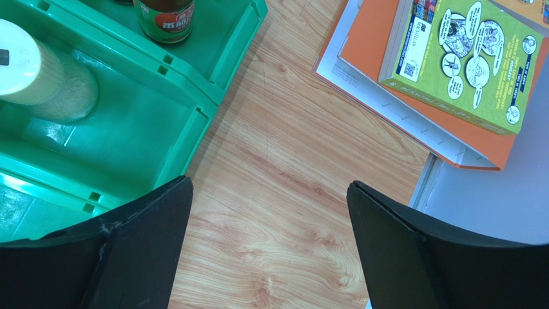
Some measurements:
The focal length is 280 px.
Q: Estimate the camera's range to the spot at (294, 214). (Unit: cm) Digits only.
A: 34.9
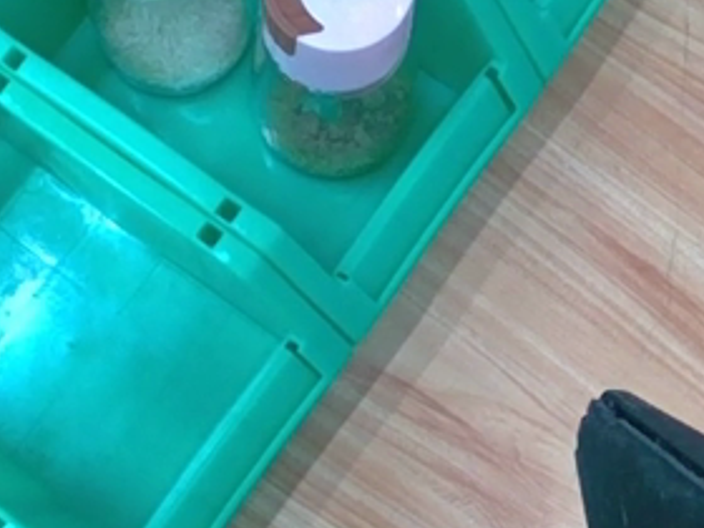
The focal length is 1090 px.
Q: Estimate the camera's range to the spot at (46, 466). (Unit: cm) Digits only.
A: 40.2
